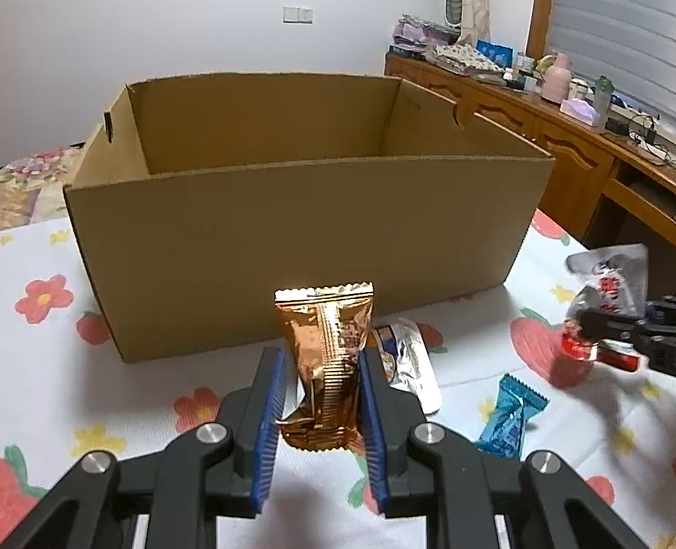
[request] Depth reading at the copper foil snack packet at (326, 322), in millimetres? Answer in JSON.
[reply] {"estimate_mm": 127}
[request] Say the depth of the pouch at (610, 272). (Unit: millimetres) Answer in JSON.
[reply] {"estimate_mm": 231}
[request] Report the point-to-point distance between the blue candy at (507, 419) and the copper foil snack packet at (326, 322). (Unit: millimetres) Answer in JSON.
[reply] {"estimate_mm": 138}
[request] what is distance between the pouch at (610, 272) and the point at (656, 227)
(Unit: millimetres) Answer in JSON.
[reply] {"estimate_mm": 1121}
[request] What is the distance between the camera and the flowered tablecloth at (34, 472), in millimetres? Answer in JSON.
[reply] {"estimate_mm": 139}
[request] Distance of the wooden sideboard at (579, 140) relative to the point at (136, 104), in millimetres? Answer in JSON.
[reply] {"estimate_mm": 1412}
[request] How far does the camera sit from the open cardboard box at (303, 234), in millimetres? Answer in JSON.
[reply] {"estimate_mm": 195}
